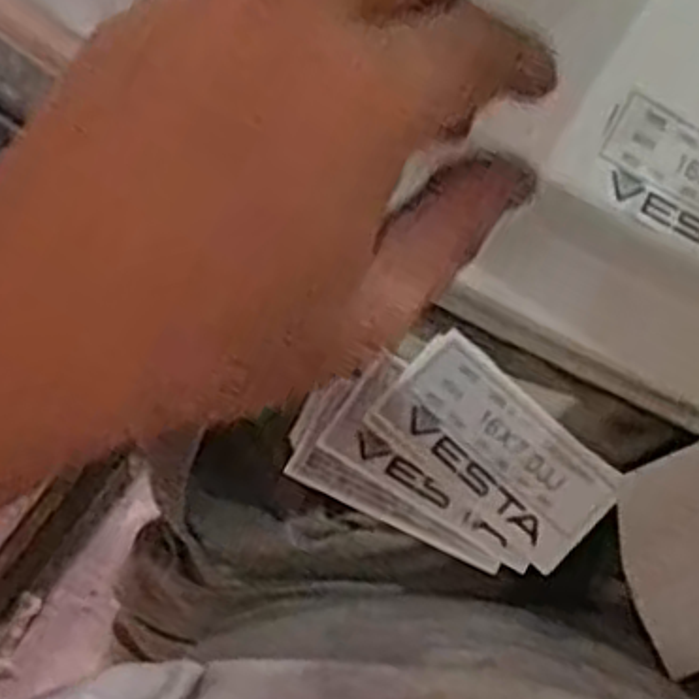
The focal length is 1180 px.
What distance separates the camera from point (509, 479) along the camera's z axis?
0.361m

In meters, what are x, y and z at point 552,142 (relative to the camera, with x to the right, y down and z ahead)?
(0.062, -0.062, 0.360)

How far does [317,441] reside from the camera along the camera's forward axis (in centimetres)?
36.9

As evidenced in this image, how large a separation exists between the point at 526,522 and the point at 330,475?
0.062 meters

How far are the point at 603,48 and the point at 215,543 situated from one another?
19.2cm

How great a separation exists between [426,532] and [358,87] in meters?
0.163

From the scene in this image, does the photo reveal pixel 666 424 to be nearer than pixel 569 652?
No

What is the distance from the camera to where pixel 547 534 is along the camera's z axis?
35.3cm

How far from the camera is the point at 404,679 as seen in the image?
275 millimetres

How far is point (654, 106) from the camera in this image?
1.190 ft

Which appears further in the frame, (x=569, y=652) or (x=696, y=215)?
(x=696, y=215)

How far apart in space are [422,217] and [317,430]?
11.3cm

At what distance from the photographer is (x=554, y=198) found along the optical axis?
367 millimetres

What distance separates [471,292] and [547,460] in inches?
2.35

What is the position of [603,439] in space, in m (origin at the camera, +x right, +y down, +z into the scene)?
(0.084, 0.030, 0.384)

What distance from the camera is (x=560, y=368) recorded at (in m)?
0.386

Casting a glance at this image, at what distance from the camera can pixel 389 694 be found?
0.908 feet

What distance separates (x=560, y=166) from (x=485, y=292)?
4.6 centimetres

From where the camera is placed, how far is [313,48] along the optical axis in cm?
23.5

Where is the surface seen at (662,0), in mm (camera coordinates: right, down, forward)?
(95, -106, 363)
